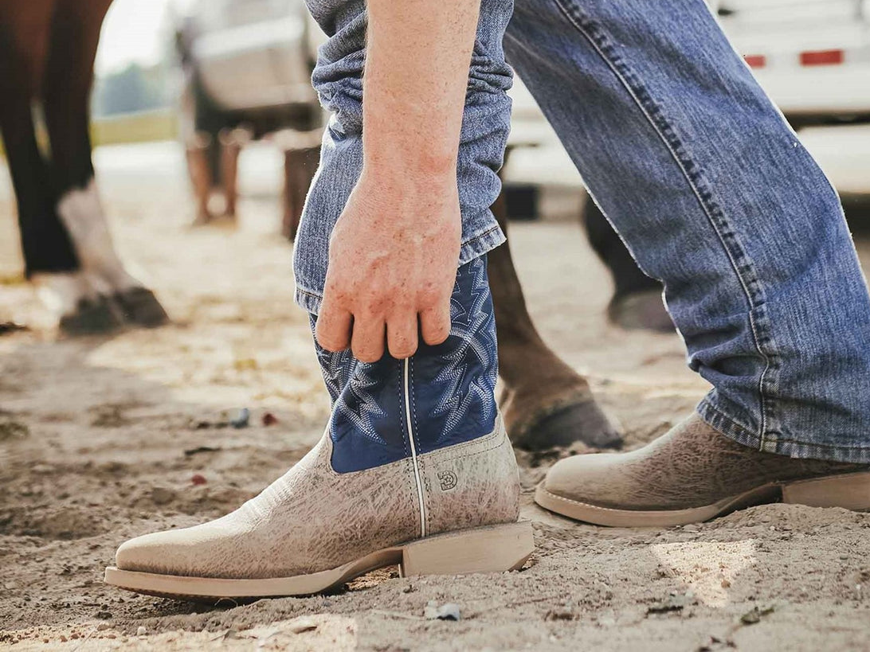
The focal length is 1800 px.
How much does the boot sole at pixel 406,556 measure along its longest side?
A) 0.31 m B) 0.16 m
-> A)
Tell me the distance from the viewpoint to the western boot at pixel 369,481.
A) 5.50 m B) 1.32 m C) 2.69 m
-> B)
Find the depth of the boot sole at pixel 406,556.
A) 1.89 m B) 1.32 m
-> B)
